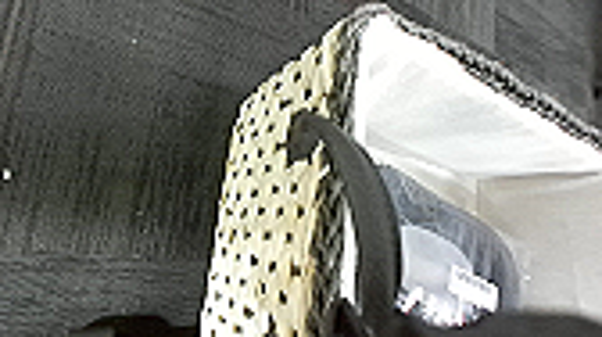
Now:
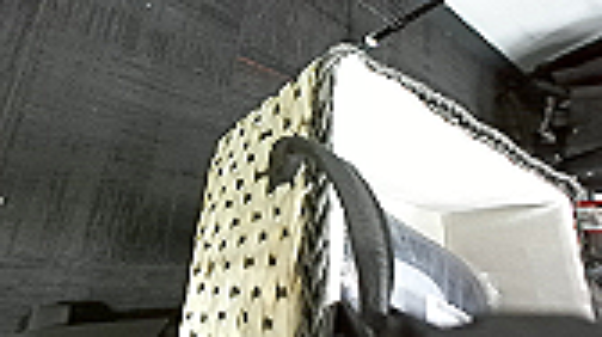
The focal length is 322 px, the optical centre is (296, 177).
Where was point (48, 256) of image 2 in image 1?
[81, 254]
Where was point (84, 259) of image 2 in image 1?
[130, 259]
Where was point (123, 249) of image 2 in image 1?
[181, 242]
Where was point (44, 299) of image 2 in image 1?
[80, 315]
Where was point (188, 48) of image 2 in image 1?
out of view
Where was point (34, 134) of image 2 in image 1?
[50, 76]
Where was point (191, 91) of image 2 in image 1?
[261, 20]
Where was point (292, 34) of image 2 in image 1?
out of view
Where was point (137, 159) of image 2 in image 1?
[195, 115]
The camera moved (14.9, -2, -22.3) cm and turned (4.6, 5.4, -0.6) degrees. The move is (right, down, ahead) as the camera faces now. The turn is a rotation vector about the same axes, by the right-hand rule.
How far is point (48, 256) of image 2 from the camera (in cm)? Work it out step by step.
Match in image 1: (81, 254)
Lens distortion: small
Corrected for the turn = (81, 254) rotated by (-4.6, -5.4, 0.6) degrees = (27, 286)
Parallax in y = 286 - 256 = 30 px
Pixels from centre = 286 - 177 = 109 px
Depth = (focal length × move down - pixels from centre × move ahead) / parallax = (322 × (-2) - 109 × (-22.3)) / 30 = (-644 - (-2430.7)) / 30 = 1786.7 / 30 = 59.6 cm
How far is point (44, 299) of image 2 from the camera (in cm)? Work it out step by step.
Match in image 1: (80, 315)
Lens distortion: small
Corrected for the turn = (80, 315) rotated by (-4.6, -5.4, 0.6) degrees = (21, 356)
Parallax in y = 356 - 299 = 57 px
Pixels from centre = 356 - 177 = 179 px
Depth = (focal length × move down - pixels from centre × move ahead) / parallax = (322 × (-2) - 179 × (-22.3)) / 57 = (-644 - (-3991.7)) / 57 = 3347.7 / 57 = 58.7 cm
